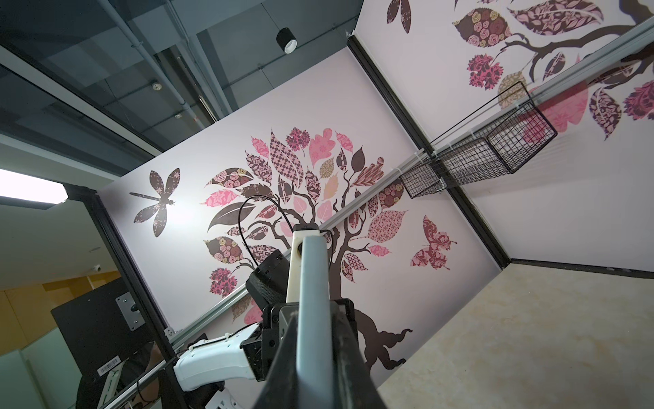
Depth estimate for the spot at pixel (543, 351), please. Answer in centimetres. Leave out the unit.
46.6

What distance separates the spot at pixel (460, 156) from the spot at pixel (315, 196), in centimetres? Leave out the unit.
48.8

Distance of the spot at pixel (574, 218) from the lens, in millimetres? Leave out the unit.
568

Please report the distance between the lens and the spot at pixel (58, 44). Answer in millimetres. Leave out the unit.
1602

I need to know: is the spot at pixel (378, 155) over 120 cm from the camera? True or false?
False.

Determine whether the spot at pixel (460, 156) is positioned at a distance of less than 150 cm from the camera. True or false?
True.

